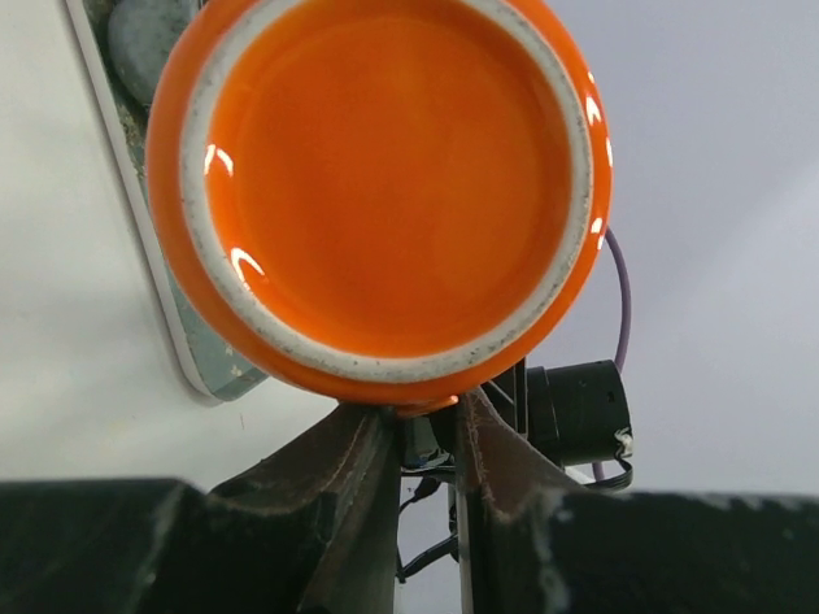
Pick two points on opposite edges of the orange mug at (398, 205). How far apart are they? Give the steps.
Actual size ≈ 8.5 cm
Edges: (151, 205), (608, 205)
Apparent size = 608 - 151 = 457 px
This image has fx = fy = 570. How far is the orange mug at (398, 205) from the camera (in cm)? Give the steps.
Depth = focal length * actual size / apparent size = 570 * 8.5 / 457 = 10.6 cm
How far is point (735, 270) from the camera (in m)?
0.79
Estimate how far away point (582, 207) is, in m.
0.11
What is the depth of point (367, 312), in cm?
11.1
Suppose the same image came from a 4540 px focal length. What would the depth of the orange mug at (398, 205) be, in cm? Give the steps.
Depth = focal length * actual size / apparent size = 4540 * 8.5 / 457 = 84.4 cm
